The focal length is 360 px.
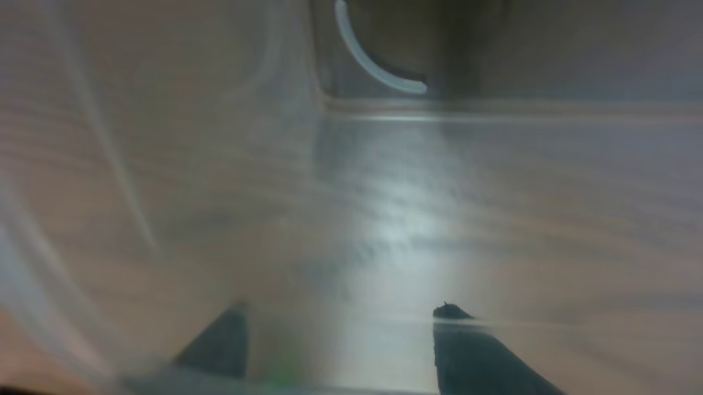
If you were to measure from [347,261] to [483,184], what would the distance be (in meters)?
0.07

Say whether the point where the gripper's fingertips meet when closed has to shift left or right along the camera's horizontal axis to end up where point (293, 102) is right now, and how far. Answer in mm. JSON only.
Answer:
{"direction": "left", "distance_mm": 20}

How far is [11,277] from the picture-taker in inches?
7.56

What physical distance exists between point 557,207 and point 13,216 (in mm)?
243

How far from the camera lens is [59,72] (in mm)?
130

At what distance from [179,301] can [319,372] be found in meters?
0.09

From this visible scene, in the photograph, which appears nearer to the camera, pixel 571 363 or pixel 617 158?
pixel 617 158

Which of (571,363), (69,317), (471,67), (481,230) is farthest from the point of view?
(69,317)

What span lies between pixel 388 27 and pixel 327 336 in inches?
5.82

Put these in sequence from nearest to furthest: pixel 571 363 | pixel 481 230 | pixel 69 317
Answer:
1. pixel 481 230
2. pixel 571 363
3. pixel 69 317

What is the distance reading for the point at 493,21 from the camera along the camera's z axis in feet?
0.35

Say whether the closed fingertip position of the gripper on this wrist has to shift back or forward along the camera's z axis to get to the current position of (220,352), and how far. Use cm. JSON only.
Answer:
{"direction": "back", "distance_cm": 1.9}

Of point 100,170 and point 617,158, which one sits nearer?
point 617,158

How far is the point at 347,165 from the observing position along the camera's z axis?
0.444 ft

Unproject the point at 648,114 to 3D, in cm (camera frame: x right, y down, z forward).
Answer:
(9.5, -2.7, 11.3)

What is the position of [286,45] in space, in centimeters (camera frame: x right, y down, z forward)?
(-2.2, -5.0, 11.6)

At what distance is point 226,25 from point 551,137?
115mm

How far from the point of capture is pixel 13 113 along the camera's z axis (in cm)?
14.1

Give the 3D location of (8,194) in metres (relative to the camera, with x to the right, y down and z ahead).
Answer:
(-0.160, -0.001, 0.163)

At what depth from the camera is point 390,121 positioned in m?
0.12

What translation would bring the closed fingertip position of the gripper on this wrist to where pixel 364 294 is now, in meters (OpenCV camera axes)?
(0.005, 0.012, 0.072)

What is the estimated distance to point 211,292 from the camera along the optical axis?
179mm

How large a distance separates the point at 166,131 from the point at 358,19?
0.08 m

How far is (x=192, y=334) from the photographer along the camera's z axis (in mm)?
198

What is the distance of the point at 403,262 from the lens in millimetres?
155

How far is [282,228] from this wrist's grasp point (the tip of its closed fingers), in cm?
6.9

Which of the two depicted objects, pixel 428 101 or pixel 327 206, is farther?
pixel 327 206
